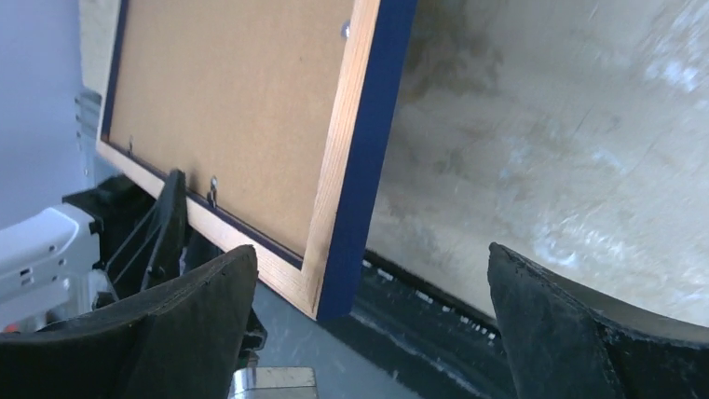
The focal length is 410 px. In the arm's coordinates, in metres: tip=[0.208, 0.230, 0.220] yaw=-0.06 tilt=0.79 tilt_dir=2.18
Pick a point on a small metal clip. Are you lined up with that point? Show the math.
Small metal clip: at (212, 183)
Going straight down, the gripper lands at: (511, 170)
Gap right in the picture: about -0.146 m
Gap up in the picture: about 0.002 m
Picture right, in the arm's axes = (cos(yaw), sin(yaw)) = (cos(-0.06), sin(-0.06)) = (0.998, -0.060)
Picture up, in the arm's axes = (-sin(yaw), cos(yaw)) = (0.060, 0.998)
Move = gap right * picture right + gap up * picture up = -0.146 * (0.998, -0.060) + 0.002 * (0.060, 0.998) = (-0.146, 0.011) m
New position = tip + move = (0.208, 0.230) + (-0.146, 0.011) = (0.062, 0.241) m
Length of the move = sqrt((-0.146)^2 + 0.011^2) = 0.146 m
Lined up (within 0.02 m)? 0.146 >= 0.02, so no
